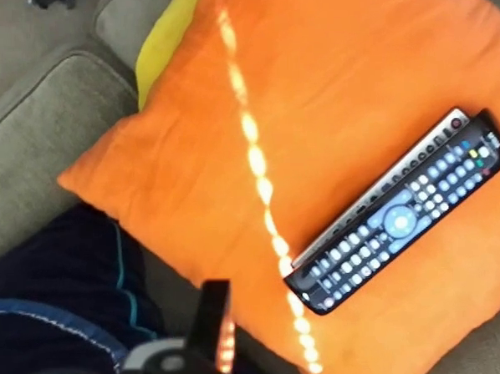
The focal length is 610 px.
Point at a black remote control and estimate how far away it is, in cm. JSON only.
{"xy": [464, 162], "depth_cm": 48.7}
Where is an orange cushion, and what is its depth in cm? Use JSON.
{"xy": [367, 43], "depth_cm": 48.7}
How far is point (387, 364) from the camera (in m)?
0.574
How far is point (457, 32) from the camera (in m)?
0.499
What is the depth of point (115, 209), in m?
0.593
